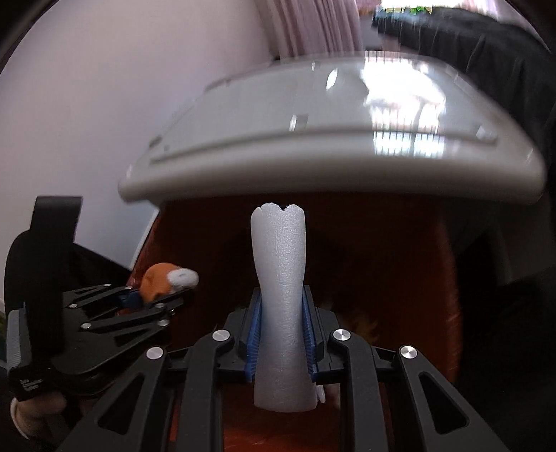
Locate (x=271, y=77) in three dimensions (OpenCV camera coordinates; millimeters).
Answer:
(-15, -323, 396)

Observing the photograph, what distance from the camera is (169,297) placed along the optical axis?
0.540 feet

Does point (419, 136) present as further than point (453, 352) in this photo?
Yes

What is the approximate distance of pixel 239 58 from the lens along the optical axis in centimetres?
112.6

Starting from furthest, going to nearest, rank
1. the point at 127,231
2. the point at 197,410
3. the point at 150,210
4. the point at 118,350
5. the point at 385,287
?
the point at 150,210 > the point at 127,231 > the point at 385,287 > the point at 118,350 > the point at 197,410

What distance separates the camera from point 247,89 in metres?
0.39

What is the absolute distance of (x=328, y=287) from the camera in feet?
1.15

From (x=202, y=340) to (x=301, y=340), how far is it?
0.05 meters

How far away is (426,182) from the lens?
0.14m

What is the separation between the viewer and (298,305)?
0.342 feet

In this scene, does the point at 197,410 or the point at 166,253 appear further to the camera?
the point at 166,253

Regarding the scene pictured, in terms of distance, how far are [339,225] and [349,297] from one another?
0.633 feet

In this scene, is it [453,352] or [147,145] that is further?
[147,145]

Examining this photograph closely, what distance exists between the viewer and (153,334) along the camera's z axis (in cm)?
11.7

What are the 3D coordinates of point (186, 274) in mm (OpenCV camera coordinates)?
(-86, 44, 187)

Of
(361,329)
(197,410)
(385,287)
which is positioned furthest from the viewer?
(361,329)

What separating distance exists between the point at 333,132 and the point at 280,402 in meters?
0.23

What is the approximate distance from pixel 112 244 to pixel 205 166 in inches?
20.26

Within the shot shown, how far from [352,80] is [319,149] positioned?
0.694ft

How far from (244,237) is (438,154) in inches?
10.00

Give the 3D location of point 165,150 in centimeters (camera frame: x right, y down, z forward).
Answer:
(-18.8, -13.0, 31.9)

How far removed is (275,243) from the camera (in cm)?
11.8

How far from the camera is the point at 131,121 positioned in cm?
54.8
